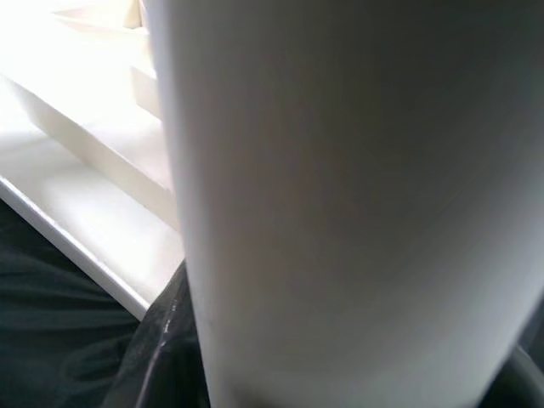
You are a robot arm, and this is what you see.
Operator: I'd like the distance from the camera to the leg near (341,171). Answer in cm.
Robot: 5.0 cm
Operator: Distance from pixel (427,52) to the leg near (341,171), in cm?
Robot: 1.9 cm
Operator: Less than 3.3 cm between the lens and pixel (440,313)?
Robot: No
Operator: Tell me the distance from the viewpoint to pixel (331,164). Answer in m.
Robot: 0.050 m
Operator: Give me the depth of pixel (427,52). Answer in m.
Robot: 0.043 m
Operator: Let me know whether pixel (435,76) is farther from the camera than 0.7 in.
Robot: Yes
